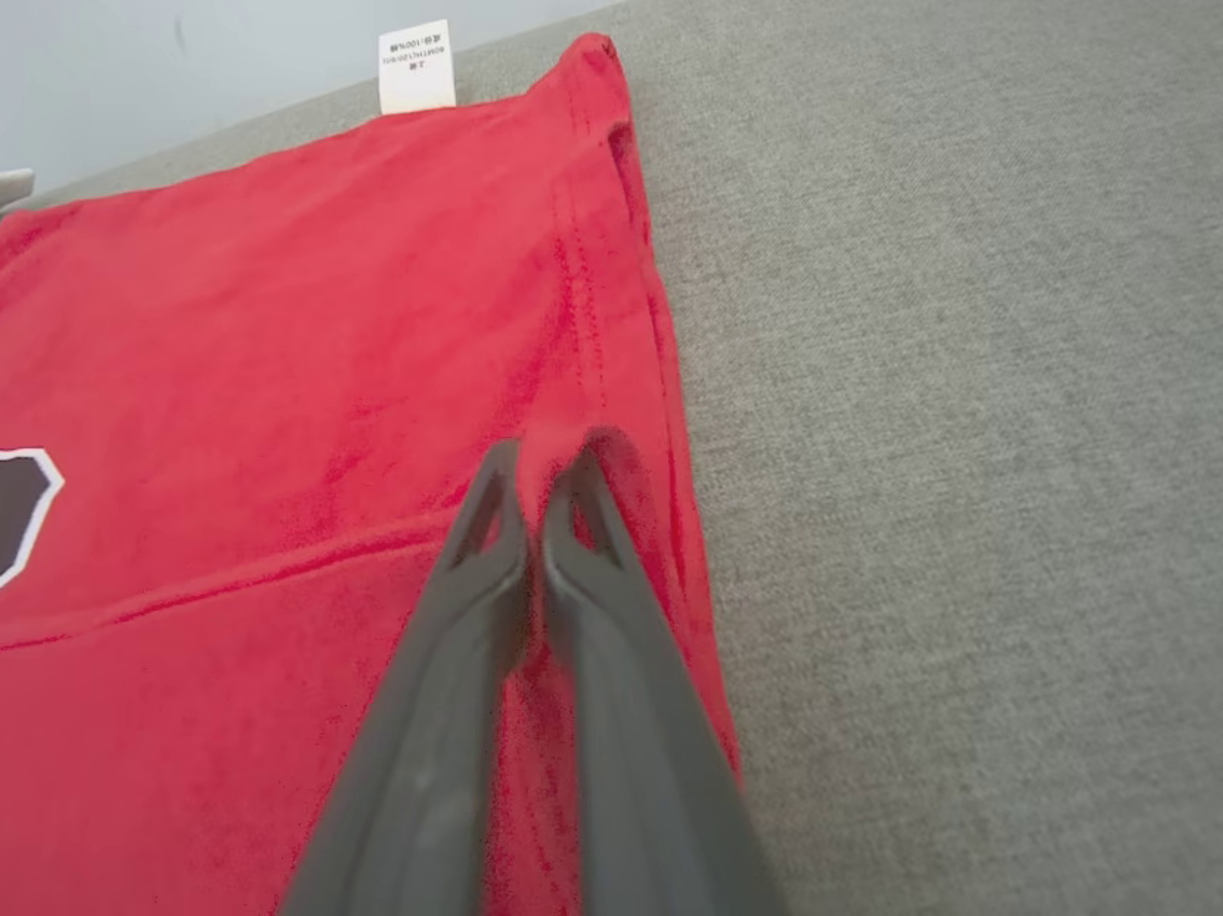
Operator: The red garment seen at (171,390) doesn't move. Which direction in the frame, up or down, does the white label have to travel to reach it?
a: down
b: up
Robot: a
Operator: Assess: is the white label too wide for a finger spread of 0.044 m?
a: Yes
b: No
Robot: b
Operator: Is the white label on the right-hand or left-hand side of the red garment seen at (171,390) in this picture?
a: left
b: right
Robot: b
